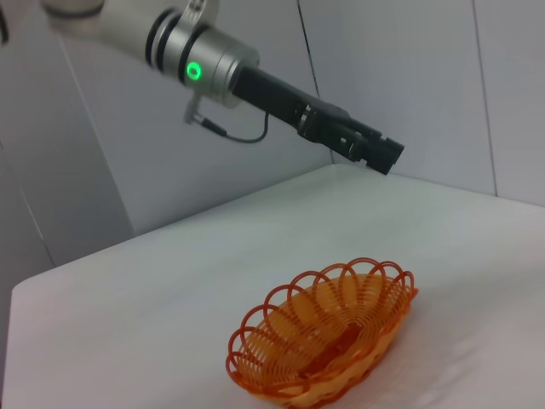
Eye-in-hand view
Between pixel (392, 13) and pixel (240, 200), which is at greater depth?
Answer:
Pixel (240, 200) lies farther out.
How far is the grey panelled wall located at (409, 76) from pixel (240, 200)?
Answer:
I'd say 37.8 centimetres.
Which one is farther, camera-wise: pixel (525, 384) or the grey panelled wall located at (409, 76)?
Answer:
The grey panelled wall located at (409, 76), by depth.
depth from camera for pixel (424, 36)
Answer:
It's about 68.1 centimetres away.
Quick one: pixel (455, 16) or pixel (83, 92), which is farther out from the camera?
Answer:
That would be pixel (83, 92).
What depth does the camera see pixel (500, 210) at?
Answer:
Around 63.7 centimetres.
